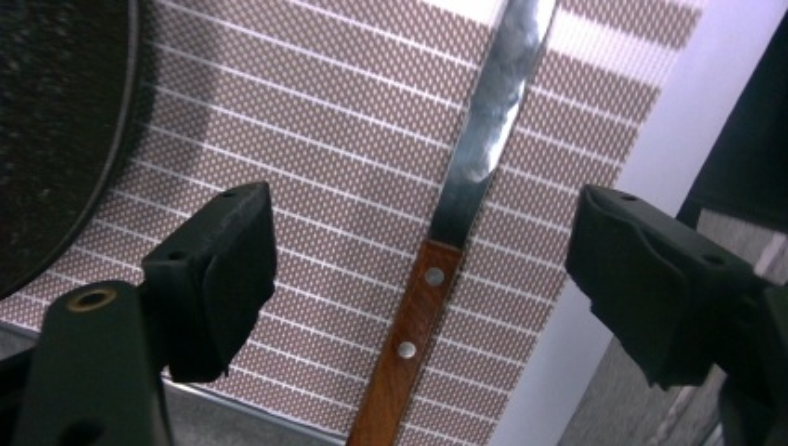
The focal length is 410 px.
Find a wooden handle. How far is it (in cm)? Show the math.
Position in the image: (387, 398)
Endpoints: (386, 341), (425, 355)
Size in the image = √((425 - 386)² + (355 - 341)²) = 41 px
True size ≈ 1.5 cm
Distance from the camera = focal length · true size / size in the image = 410 · 1.5 / 41 = 15.0 cm
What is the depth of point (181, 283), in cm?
6.8
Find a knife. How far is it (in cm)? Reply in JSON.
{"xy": [517, 41], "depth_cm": 11.9}
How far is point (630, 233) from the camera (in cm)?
8.4
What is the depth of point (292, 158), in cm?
13.3
